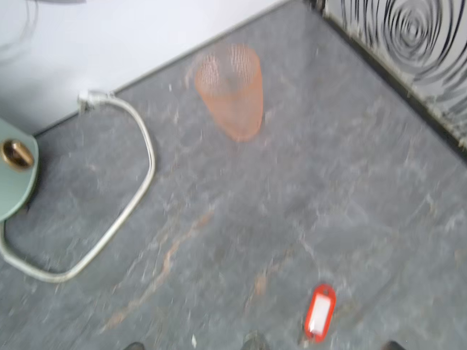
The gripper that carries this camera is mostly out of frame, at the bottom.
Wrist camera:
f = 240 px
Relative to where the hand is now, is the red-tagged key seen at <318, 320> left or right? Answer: Right.
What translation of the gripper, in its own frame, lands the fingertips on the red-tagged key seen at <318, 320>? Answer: 5.0 cm to the right, 10.3 cm down, 10.1 cm forward.
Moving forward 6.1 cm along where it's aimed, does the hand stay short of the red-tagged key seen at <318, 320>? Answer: Yes.
